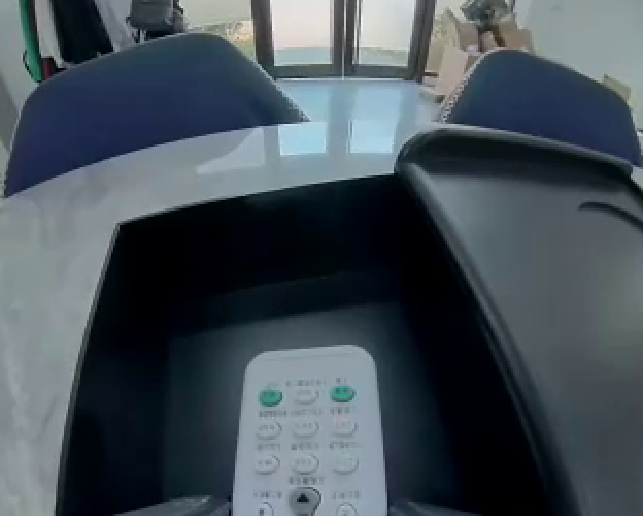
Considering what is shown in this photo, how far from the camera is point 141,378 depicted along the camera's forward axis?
0.103 m

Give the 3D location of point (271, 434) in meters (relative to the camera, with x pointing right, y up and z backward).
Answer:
(-0.018, -0.061, -0.096)

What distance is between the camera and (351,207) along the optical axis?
133mm

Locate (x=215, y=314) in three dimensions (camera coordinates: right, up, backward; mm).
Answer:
(-52, -26, -145)

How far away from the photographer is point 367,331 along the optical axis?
0.453 ft

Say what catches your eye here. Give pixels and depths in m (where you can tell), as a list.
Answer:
- lid (611, 393)
- black box (262, 277): 0.150 m

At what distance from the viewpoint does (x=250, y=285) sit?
0.499 feet

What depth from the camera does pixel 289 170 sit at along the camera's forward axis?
26.3cm

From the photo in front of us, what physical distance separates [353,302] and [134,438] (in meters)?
0.110

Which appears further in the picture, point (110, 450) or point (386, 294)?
point (386, 294)

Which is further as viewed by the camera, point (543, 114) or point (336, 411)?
point (543, 114)

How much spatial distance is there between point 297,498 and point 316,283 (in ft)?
0.323

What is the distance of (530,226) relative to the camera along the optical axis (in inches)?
3.97

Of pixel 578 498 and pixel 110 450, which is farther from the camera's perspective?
pixel 110 450

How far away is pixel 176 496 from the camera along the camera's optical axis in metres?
0.086

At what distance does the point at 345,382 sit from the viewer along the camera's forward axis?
0.354 ft

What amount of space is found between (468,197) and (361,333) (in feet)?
0.233

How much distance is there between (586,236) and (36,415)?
0.259 meters
